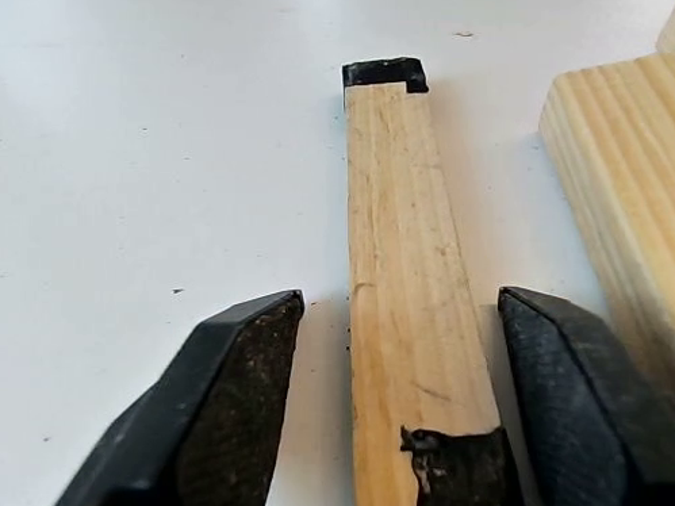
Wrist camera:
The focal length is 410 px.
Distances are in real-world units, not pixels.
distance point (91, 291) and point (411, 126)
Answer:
101 millimeters
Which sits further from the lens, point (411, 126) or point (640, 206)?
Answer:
Point (411, 126)
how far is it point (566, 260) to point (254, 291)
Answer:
84 millimeters
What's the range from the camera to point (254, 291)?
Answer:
113 millimeters
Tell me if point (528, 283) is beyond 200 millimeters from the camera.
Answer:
Nope
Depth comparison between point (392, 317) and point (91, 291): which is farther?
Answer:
Point (91, 291)
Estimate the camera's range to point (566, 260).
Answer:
104 millimeters
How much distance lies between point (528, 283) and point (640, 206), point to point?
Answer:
31 millimeters
